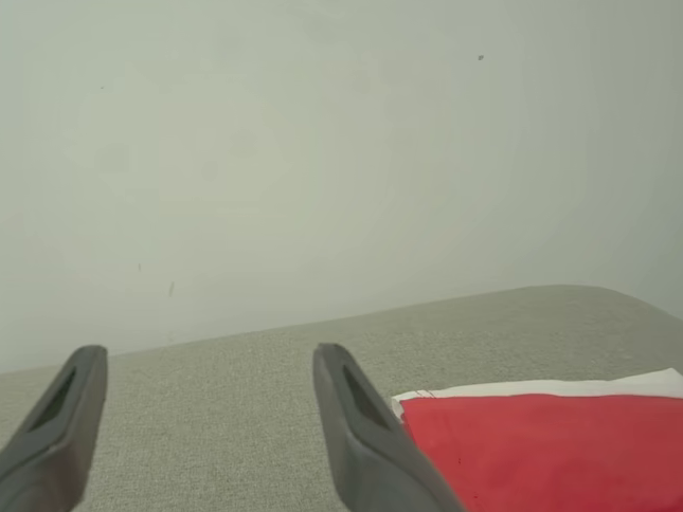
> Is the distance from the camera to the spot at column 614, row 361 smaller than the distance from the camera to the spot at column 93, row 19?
yes
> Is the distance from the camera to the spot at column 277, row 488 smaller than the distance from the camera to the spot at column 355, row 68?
yes
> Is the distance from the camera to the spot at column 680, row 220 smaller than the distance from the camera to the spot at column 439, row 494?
no
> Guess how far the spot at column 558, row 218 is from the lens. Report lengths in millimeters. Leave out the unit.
674
